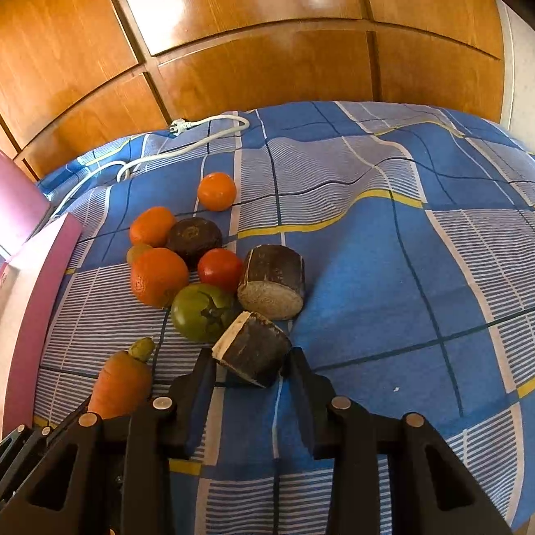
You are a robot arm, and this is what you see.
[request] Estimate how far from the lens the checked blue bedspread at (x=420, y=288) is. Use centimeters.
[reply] Its depth is about 12.7 cm.
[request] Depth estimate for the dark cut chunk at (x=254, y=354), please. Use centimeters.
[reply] Close to 10.6 cm.
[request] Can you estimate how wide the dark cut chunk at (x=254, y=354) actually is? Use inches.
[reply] About 1.2 in across.
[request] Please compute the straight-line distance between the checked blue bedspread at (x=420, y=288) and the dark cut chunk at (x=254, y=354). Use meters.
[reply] That's roughly 0.106 m.
